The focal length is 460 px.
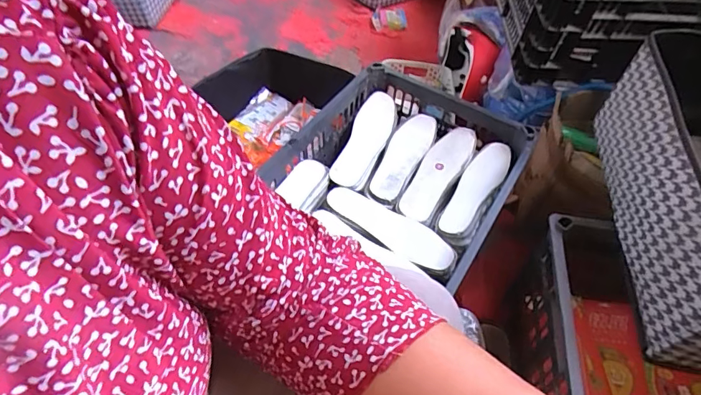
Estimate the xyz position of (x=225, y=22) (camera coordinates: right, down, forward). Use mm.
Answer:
(-420, -588, 1542)

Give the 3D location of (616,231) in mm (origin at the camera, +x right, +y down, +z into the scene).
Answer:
(384, 49, 660)

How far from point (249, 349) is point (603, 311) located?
709 millimetres

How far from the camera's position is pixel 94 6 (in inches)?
7.25

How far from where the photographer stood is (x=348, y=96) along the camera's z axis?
86.7 centimetres

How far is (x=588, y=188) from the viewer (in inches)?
30.65

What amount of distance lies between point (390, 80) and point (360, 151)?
0.17 m

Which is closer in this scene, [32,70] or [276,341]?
[32,70]

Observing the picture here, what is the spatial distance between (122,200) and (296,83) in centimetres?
96.1

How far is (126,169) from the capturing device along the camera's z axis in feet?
0.65

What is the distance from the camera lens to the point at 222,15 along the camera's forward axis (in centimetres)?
159.4

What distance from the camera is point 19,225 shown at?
0.561ft

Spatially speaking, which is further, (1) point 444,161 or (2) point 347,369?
(1) point 444,161

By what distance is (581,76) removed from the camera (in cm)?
85.7

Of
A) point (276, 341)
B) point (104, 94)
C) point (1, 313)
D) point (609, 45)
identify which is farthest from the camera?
point (609, 45)

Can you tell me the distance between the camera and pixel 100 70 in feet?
0.61

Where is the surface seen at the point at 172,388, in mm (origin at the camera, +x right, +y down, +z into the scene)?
(-97, 104, 249)

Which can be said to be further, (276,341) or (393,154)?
(393,154)

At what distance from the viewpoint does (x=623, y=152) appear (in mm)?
657

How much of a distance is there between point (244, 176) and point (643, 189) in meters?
0.55

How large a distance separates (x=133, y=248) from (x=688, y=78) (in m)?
0.81

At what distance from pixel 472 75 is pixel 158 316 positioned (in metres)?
1.13

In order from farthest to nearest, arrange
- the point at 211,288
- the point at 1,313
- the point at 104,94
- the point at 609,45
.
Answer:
1. the point at 609,45
2. the point at 211,288
3. the point at 104,94
4. the point at 1,313
